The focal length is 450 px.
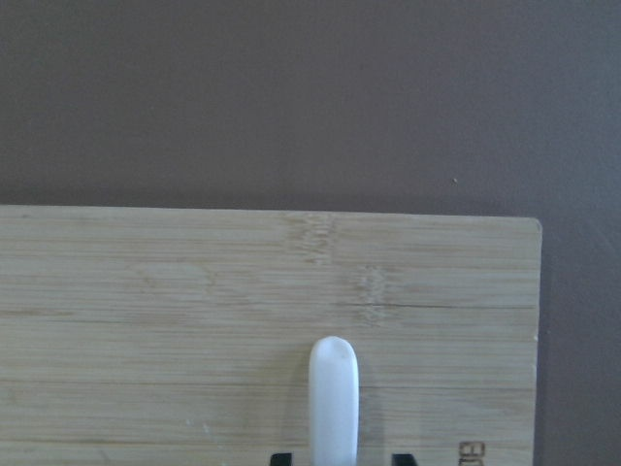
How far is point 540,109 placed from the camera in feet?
0.595

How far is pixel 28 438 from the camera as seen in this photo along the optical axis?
0.533 feet

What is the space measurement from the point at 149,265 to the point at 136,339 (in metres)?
0.027

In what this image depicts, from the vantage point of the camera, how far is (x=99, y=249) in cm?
16.2

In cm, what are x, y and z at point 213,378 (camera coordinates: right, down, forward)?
(-3.5, 5.2, 16.4)

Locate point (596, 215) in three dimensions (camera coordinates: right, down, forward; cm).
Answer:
(11.6, -0.8, 18.3)

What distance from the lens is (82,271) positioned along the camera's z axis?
6.39 inches

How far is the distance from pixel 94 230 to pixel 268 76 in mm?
88

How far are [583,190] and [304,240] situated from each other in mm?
116

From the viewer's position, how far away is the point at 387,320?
0.544ft

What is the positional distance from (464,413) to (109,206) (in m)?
0.157

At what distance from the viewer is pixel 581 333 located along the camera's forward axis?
183mm

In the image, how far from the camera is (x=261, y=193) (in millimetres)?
179

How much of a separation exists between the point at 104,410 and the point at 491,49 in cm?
20.2

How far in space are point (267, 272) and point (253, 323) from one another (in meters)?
0.019

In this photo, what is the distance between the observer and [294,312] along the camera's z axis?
165 millimetres

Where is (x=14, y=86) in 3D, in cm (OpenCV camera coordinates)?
(-11.6, -5.8, 17.6)

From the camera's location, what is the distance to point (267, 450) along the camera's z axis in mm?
165

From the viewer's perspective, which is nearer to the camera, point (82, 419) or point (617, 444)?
point (82, 419)

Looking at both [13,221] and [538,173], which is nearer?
[13,221]
